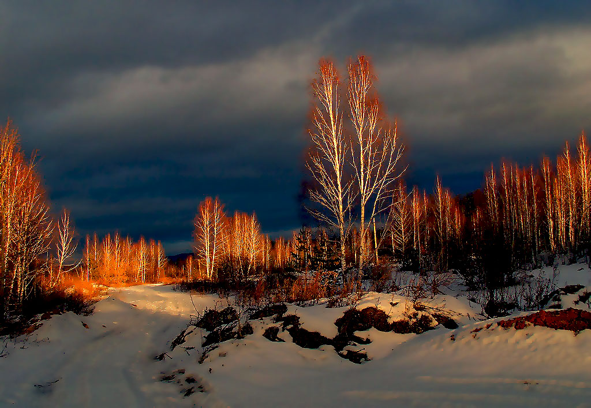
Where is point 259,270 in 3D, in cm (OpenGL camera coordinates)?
(-330, -608, -3562)

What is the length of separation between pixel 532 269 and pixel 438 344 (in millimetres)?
15333

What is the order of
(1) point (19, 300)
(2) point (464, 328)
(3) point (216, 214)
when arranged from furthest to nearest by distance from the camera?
(3) point (216, 214) > (1) point (19, 300) > (2) point (464, 328)

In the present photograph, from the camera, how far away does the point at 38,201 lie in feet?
51.8

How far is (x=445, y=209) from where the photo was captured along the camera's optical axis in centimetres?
3778

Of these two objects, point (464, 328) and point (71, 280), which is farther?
point (71, 280)

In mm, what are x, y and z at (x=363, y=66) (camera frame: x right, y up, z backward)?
(2523, 5131, -14469)

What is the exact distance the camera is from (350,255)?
17.7 meters

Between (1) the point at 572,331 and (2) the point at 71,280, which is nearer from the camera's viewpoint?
(1) the point at 572,331

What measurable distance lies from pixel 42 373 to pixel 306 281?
7.08 meters

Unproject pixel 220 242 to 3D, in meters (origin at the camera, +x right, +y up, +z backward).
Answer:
(-8.12, -4.20, -42.25)

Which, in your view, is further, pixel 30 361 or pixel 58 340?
pixel 58 340

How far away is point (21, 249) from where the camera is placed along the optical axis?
1320 cm

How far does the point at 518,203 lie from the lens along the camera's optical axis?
3406 centimetres

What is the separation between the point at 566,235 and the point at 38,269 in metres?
30.9

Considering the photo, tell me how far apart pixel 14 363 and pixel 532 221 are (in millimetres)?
36290

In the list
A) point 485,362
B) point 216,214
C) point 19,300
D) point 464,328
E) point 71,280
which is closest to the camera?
point 485,362

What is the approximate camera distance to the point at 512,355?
595 cm

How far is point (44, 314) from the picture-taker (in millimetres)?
11531

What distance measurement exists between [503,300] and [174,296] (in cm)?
1543

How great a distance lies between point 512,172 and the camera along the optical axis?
33688 millimetres

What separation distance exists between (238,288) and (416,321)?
12837mm

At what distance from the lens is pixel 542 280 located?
14.8 metres
